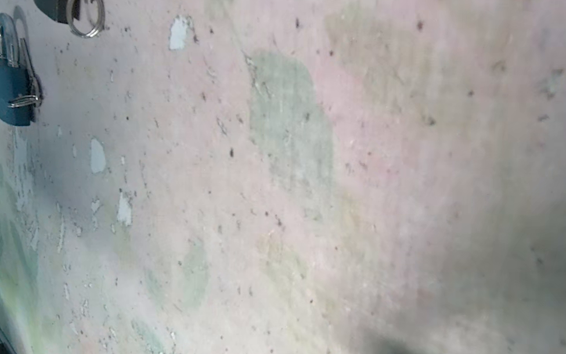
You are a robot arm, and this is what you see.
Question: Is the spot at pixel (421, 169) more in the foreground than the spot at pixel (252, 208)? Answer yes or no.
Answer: yes

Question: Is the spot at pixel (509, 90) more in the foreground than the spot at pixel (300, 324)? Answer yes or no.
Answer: yes

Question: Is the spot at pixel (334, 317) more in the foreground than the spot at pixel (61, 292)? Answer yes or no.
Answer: yes

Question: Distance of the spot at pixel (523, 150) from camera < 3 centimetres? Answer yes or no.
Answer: no

